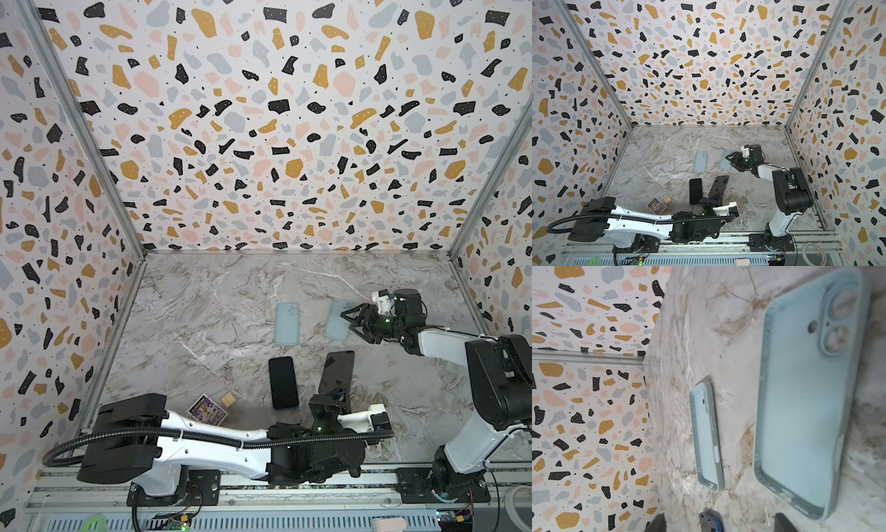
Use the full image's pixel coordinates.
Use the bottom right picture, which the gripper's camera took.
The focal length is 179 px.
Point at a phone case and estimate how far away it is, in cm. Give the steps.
Location: (805, 406)
Opposite edges: (758, 380), (853, 396)
Apparent span = sqrt((853 - 758)^2 + (396 - 380)^2) = 96 px
Actual span ≈ 7.7 cm
Depth = focal length * actual span / apparent span = 179 * 7.7 / 96 = 14.4 cm
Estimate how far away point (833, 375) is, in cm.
11.5
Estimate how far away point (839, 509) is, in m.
0.119
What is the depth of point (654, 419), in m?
0.639
